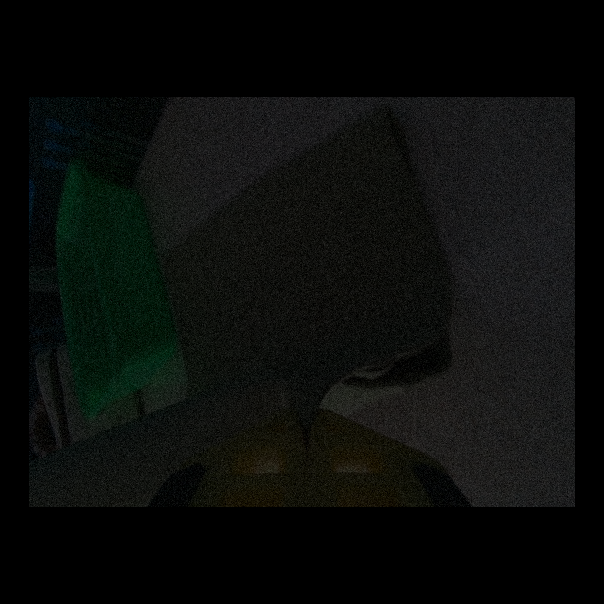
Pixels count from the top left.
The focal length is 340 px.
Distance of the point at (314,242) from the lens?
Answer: about 27.7 centimetres
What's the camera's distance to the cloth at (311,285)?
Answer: about 28.1 centimetres
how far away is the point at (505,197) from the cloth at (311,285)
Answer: about 15.1 centimetres
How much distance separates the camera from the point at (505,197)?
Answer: about 18.2 centimetres
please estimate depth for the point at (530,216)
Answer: about 17.4 centimetres
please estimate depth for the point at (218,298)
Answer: about 39.5 centimetres
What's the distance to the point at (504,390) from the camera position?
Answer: about 18.6 centimetres
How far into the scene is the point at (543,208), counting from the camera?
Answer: about 17.0 centimetres
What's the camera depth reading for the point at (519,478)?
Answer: about 18.3 centimetres
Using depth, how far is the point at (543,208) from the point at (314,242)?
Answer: about 15.6 centimetres
